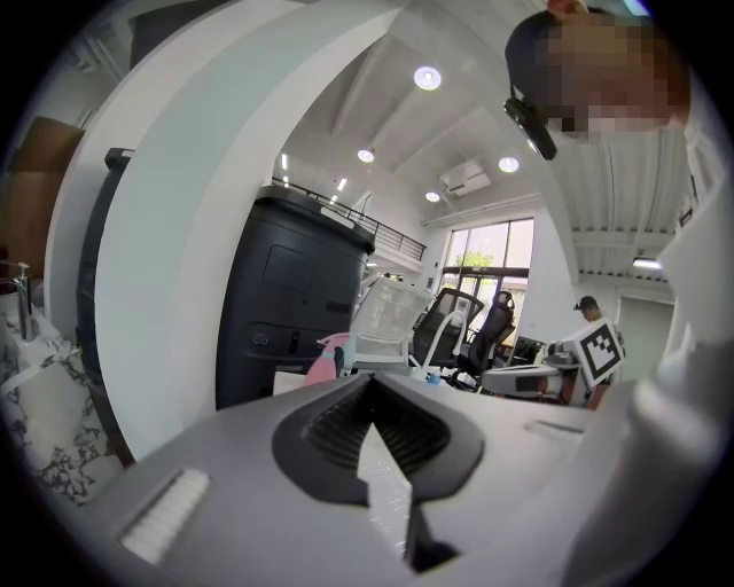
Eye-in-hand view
Operator: The pink bottle located at (x=327, y=358) is how far from point (x=242, y=255)? Measure in cm. Use a full sentence.
Robot: Taking depth into account, point (x=242, y=255) and the pink bottle located at (x=327, y=358) are 39.0 centimeters apart.
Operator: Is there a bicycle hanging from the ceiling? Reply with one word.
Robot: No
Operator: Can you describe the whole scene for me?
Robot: This is a wide, round view inside a bright, high-ceilinged room with white walls, ceiling lights and a tall window. A grey and black gripper fills the foreground, with a large dark bin, office chairs and a pink bottle beyond it. One person leans in close at the top right with their face blurred out, and another person in a dark cap is further back on the right.
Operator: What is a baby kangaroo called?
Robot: A joey
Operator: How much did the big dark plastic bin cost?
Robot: I can't tell what the bin cost from a photo.
Operator: Guess how far point (x=242, y=255) is from the lens. Measure in cm. Tell me briefly.
Robot: The z-distance from the camera to point (x=242, y=255) is 44.2 centimeters.
Operator: Tell me the distance from the camera to the pink bottle located at (x=327, y=358). Measure in cm. Use a full sentence.
Robot: In camera coordinates, the pink bottle located at (x=327, y=358) has a depth of 40.4 centimeters.
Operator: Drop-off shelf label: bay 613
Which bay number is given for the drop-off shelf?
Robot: The drop-off shelf is labelled bay 613.
